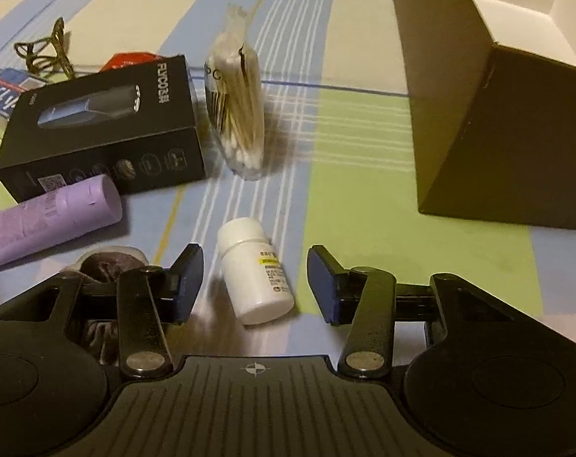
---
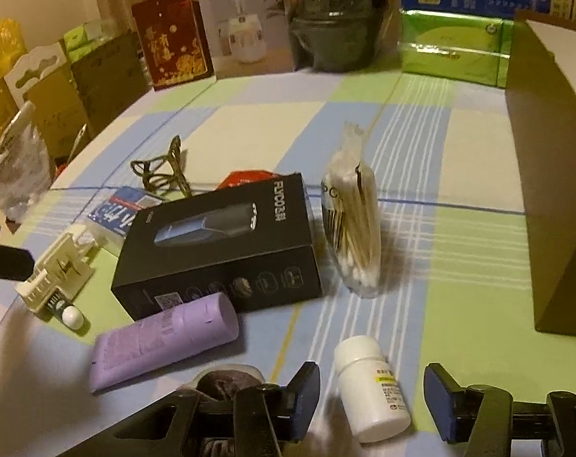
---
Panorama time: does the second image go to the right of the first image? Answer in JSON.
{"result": "no"}
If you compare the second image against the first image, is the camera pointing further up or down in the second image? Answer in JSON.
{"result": "up"}
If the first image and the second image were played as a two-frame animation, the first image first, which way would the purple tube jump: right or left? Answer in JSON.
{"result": "right"}
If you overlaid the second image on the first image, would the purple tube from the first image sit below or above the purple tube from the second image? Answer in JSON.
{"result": "above"}
